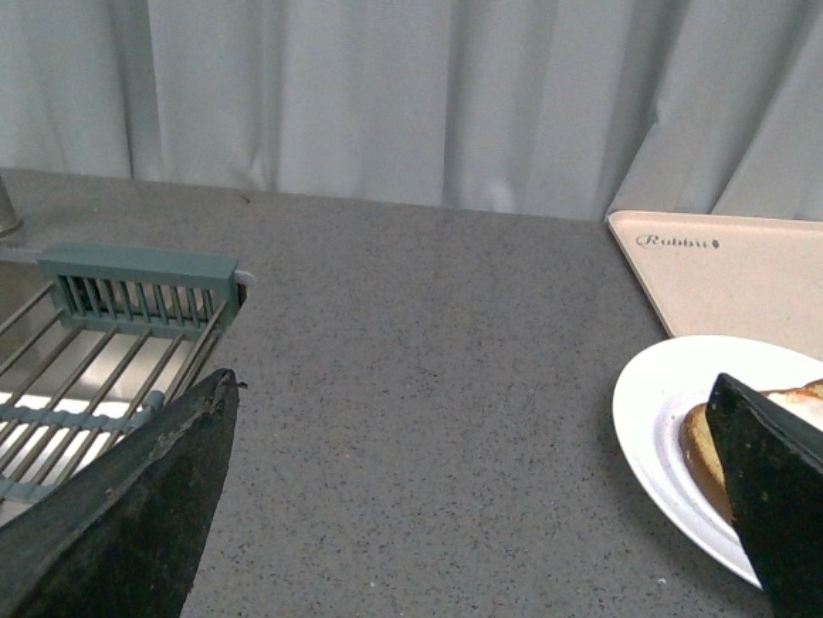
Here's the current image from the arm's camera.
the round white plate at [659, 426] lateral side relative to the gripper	Right.
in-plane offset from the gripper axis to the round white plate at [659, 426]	Right 164 mm; down 217 mm.
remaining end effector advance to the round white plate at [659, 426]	218 mm.
